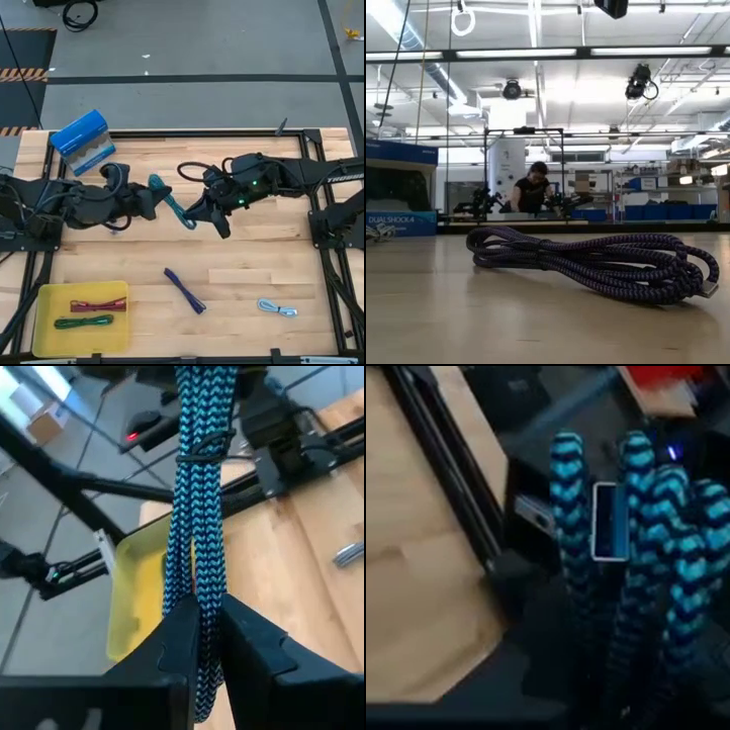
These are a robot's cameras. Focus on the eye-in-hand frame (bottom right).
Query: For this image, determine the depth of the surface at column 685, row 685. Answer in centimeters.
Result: 6.8
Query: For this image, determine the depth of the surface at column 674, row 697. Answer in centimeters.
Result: 7.1
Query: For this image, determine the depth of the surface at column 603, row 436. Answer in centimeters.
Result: 337.9
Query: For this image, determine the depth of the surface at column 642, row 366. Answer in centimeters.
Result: 201.1
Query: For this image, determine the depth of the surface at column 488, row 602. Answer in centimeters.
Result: 67.9
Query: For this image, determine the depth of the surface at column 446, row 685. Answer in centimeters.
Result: 57.1
